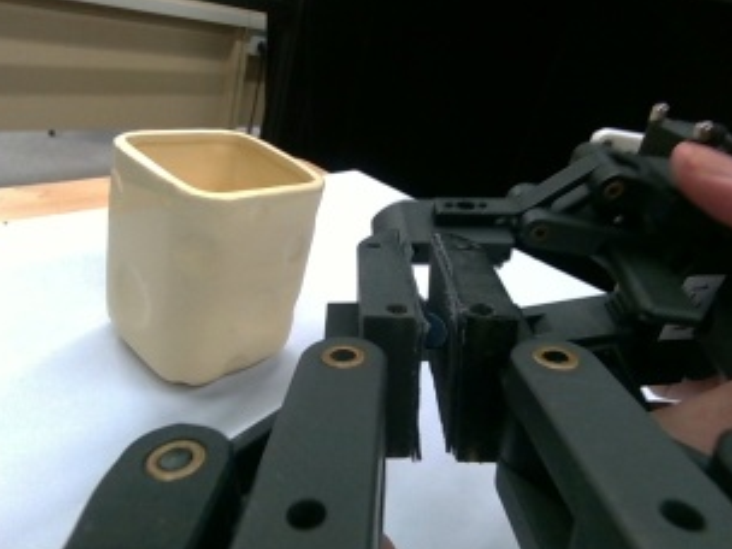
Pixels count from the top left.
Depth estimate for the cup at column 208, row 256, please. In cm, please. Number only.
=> 22.8
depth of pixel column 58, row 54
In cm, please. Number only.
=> 137.5
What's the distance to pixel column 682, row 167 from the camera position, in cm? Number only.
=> 14.0
